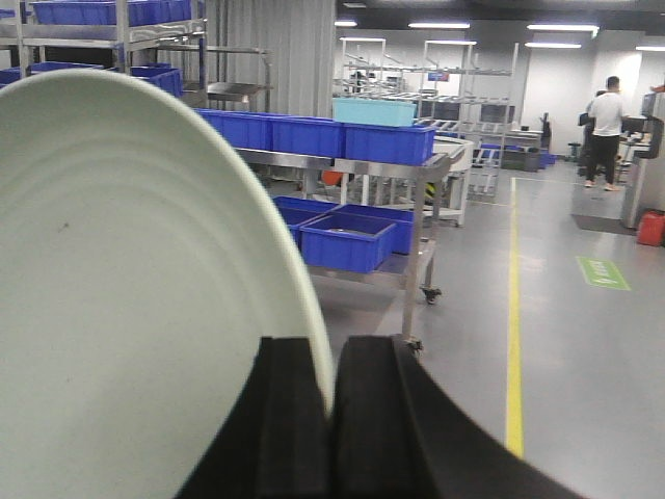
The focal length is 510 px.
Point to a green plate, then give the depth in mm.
column 134, row 291, 170 mm

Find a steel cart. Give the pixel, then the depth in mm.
column 396, row 166, 2150 mm

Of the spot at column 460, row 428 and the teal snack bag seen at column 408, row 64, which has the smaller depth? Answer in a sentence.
This image doesn't seem to have a teal snack bag in it.

